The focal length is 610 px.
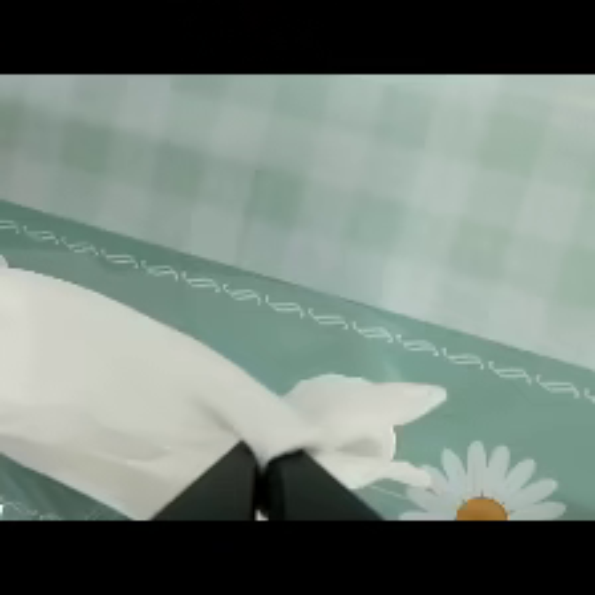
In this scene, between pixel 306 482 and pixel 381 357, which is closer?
pixel 306 482

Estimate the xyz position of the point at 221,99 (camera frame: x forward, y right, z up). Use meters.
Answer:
(0.472, -0.028, 0.179)

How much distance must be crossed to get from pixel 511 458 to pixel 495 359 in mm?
77

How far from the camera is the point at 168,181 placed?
48.6cm

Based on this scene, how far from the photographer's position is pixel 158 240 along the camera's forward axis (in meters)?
0.493

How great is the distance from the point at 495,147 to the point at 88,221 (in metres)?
0.320

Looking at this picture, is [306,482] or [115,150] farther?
[115,150]

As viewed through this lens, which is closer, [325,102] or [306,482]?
[306,482]

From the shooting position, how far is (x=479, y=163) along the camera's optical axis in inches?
17.60

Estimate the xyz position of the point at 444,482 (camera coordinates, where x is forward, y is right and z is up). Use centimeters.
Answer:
(47.5, 14.6, -11.8)

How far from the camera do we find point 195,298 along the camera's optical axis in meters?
0.493

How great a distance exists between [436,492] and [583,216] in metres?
0.232

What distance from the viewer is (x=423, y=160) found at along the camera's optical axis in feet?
1.486

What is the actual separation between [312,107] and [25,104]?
23.4cm

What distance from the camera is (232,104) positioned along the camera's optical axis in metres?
0.471

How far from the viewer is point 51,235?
0.507 meters

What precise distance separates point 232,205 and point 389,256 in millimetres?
128

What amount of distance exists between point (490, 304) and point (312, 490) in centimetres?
35.1

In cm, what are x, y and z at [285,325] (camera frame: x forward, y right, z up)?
(48.4, 2.2, 0.4)

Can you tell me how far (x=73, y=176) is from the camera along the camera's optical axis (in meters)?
0.498

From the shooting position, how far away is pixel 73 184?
49.9 cm
